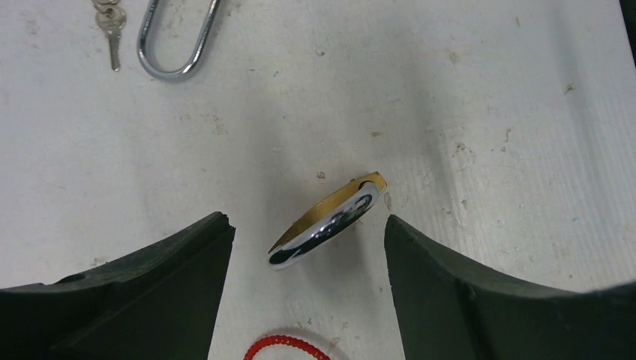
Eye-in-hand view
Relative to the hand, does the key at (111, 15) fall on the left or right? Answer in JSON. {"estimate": "left"}
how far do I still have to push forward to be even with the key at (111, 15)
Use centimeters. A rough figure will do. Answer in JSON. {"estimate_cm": 14}
